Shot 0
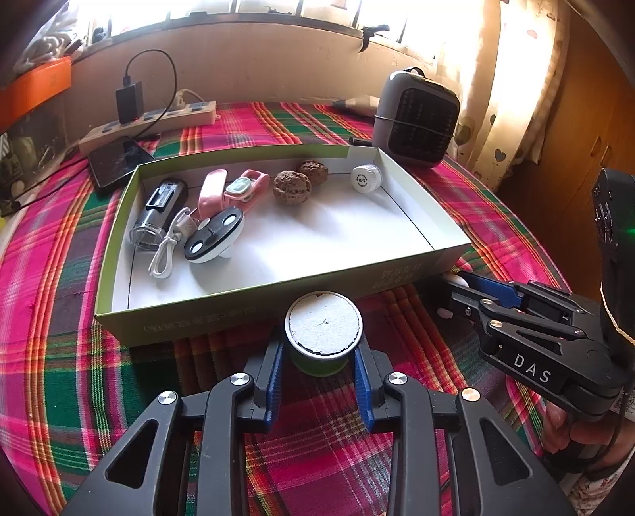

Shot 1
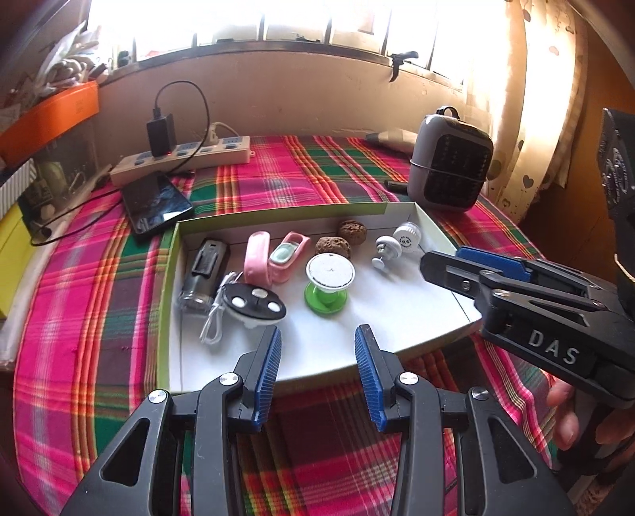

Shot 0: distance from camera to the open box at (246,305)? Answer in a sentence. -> The image puts the open box at (246,305) at a depth of 11cm.
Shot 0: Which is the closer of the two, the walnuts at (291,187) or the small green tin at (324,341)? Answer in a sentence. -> Of the walnuts at (291,187) and the small green tin at (324,341), the camera is closer to the small green tin.
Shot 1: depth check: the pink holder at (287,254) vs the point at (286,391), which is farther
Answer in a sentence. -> Looking at the pink holder at (287,254) and the point at (286,391), the one further back is the pink holder at (287,254).
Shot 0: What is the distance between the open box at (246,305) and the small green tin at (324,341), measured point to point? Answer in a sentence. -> The direct distance between the open box at (246,305) and the small green tin at (324,341) works out to 4cm.
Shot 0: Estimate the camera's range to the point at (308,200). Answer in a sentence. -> The camera sees the point at (308,200) at a depth of 21cm.
